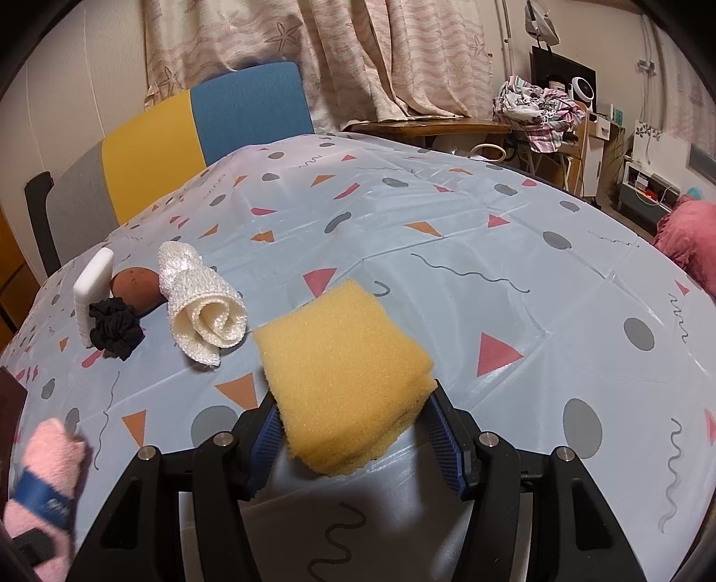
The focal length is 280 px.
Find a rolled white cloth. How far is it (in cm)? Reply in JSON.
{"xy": [204, 309], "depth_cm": 14.5}
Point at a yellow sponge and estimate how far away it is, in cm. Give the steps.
Position in the image: (345, 372)
Endpoints: (278, 414), (415, 341)
Apparent size = √((415 − 278)² + (414 − 341)²) = 155 px
Physical size ≈ 5.7 cm
Distance = focal length × physical size ÷ apparent size = 280 × 5.7 ÷ 155 = 10.3 cm
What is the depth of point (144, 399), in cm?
13.9
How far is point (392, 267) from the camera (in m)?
0.194
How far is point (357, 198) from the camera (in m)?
0.284
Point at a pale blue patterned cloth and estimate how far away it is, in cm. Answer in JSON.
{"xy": [492, 278], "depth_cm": 17.6}
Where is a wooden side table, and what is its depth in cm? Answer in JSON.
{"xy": [430, 128], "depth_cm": 67.0}
